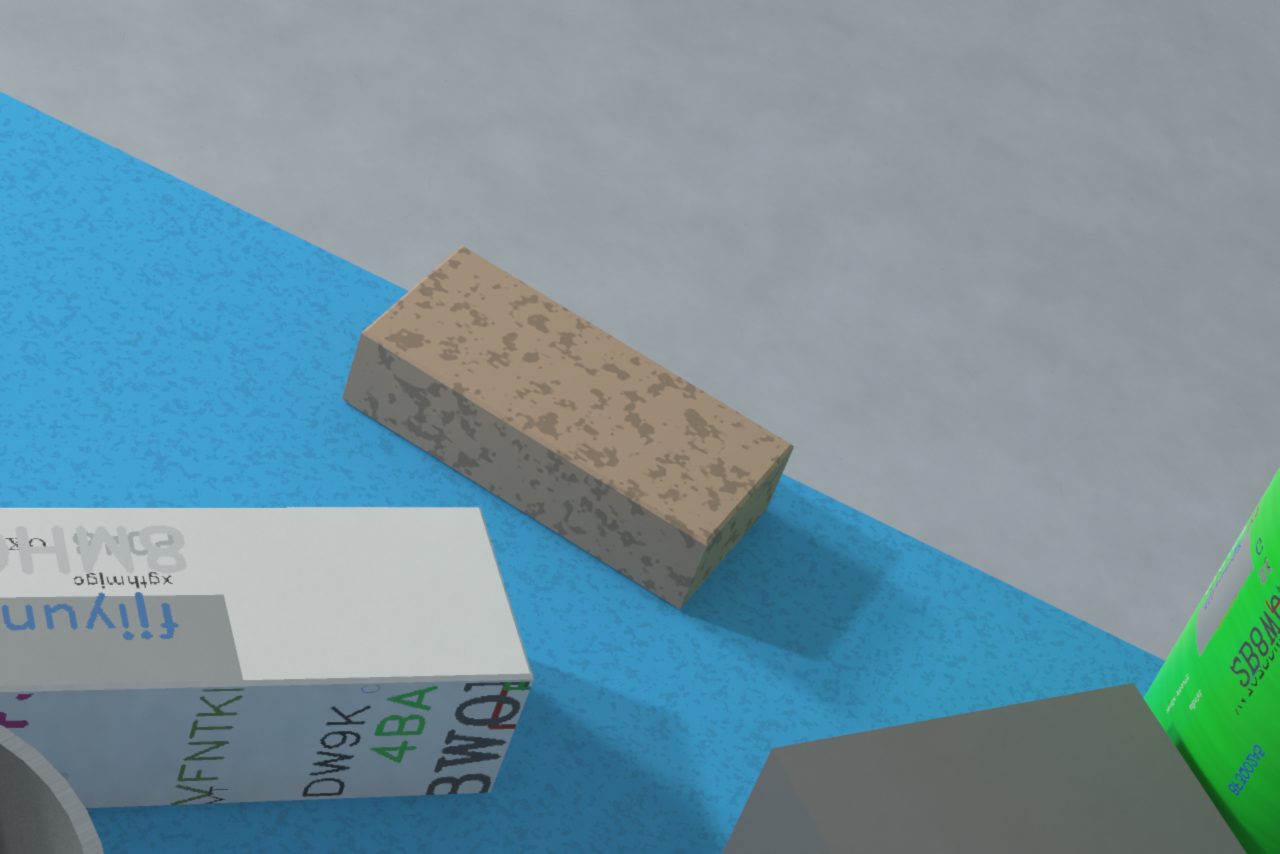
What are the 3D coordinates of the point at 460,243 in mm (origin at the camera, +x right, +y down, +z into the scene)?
(-122, -125, 2085)

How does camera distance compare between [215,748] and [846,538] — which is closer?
[215,748]

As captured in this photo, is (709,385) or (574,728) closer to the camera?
(574,728)

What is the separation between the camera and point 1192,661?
597 millimetres

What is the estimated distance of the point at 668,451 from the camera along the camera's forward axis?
0.659m

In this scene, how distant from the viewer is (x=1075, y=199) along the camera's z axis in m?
2.325

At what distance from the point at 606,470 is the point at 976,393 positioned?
4.904 ft

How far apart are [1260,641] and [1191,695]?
2.6cm

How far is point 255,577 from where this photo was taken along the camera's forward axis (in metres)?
0.579

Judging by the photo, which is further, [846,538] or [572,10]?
[572,10]

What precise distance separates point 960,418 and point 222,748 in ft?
5.112

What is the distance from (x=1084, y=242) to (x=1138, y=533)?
12.06 inches

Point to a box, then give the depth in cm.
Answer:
(567,424), 65.6 cm

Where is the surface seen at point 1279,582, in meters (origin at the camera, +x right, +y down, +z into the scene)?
(0.118, 0.029, 0.567)

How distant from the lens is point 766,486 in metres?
0.669

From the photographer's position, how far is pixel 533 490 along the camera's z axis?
65.9 centimetres

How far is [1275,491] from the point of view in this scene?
0.576m

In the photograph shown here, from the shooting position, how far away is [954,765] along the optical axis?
0.568 meters
